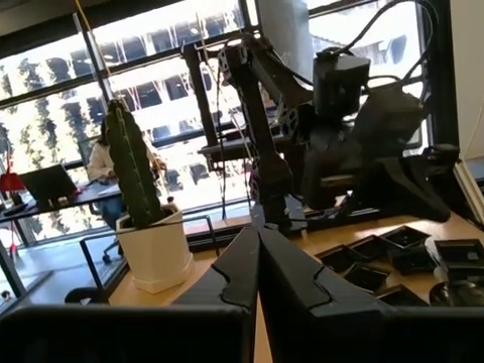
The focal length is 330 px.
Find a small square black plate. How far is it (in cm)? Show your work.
Location: (367, 276)
Edge pixels: (350, 270), (383, 283)
Size in pixels = √((383 − 350)² + (283 − 270)²) = 35 px
True size ≈ 5.4 cm
Distance from the camera = focal length × true size / size in pixels = 330 × 5.4 / 35 = 50.9 cm
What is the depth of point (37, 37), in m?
2.989
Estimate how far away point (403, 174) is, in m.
0.338
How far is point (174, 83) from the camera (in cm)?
313.4
